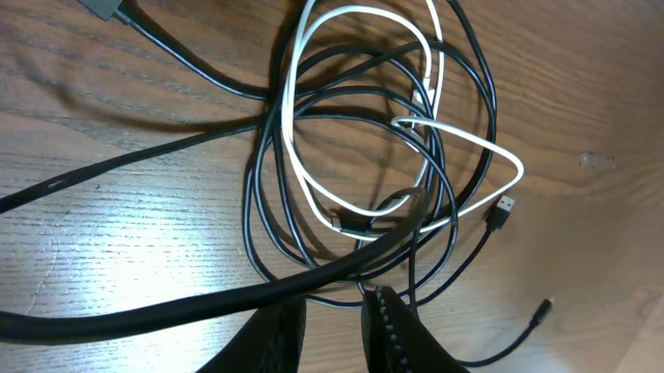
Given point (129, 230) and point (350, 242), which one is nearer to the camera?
point (129, 230)

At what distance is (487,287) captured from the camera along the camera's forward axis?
35.8 centimetres

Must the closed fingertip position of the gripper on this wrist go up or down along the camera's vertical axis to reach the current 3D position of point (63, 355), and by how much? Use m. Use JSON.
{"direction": "down", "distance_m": 0.058}

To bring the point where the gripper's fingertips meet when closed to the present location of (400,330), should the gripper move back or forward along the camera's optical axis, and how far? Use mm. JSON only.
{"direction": "back", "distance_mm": 26}

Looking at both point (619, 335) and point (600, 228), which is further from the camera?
point (619, 335)

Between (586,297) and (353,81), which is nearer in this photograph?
(353,81)

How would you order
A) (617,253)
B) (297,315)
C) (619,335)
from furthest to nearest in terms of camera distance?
(619,335) > (617,253) > (297,315)

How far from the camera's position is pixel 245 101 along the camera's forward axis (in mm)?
175

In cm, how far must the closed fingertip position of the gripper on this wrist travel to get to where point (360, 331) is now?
21.4

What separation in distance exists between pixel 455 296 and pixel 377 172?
18.4 centimetres

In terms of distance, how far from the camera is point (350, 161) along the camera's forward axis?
0.718 ft

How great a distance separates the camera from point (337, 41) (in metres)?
0.186

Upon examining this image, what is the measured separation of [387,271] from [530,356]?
371mm

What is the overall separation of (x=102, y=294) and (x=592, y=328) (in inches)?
27.96

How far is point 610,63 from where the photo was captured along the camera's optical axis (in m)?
0.311

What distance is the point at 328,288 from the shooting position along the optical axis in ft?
0.827

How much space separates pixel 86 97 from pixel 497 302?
412mm

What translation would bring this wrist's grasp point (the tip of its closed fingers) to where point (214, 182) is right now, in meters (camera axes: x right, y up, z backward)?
(-0.065, 0.036, -0.089)

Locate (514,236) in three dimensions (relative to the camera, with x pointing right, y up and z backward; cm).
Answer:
(18.5, -5.1, -34.5)

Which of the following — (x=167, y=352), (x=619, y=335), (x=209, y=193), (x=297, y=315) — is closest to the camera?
(x=297, y=315)

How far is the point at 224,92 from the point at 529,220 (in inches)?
12.70

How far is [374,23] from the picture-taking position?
0.192 m

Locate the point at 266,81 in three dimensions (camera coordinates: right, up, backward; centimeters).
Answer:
(-3.6, 5.5, -17.6)

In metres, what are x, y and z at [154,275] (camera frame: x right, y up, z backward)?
(-0.101, -0.049, -0.187)

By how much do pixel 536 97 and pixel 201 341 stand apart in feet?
1.040

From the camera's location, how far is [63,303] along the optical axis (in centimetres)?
17.1

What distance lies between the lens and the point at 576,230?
1.319ft
